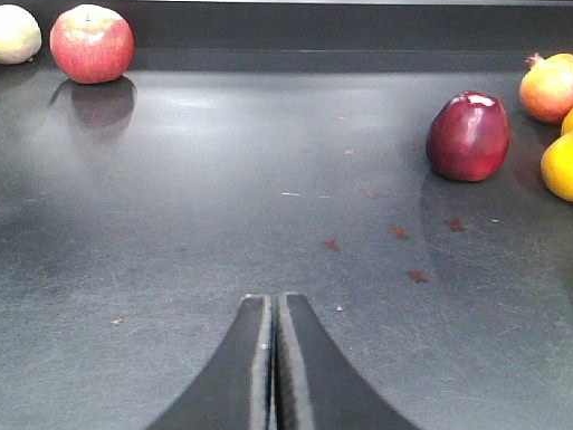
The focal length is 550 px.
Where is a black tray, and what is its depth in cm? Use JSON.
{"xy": [193, 228], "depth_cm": 49.2}
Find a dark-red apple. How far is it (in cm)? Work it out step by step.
Pixel: (468, 134)
Opposite edges: (456, 180), (482, 94)
Size in the image = √((482 − 456)² + (180 − 94)²) = 90 px
Actual size ≈ 8.5 cm
Depth = focal length × actual size / size in the image = 550 × 8.5 / 90 = 51.9 cm
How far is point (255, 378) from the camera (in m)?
0.083
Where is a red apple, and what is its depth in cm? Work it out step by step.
Pixel: (91, 44)
Opposite edges: (49, 44), (134, 44)
Size in the image = 134 − 49 = 85 px
Actual size ≈ 10.1 cm
Depth = focal length × actual size / size in the image = 550 × 10.1 / 85 = 65.4 cm
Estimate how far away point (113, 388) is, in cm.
35.9
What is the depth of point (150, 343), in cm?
38.9
